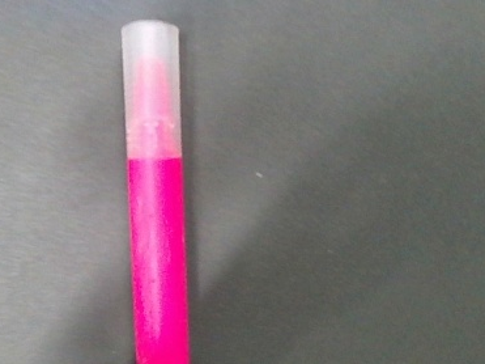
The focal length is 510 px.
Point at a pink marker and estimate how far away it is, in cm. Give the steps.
Pixel: (150, 41)
Endpoints: (132, 254), (184, 252)
Size in the image = √((184 − 132)² + (254 − 252)²) = 52 px
True size ≈ 1.4 cm
Depth = focal length × true size / size in the image = 510 × 1.4 / 52 = 13.7 cm
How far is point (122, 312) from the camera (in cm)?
15.8
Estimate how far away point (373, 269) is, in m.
0.163
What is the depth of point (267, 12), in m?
0.147
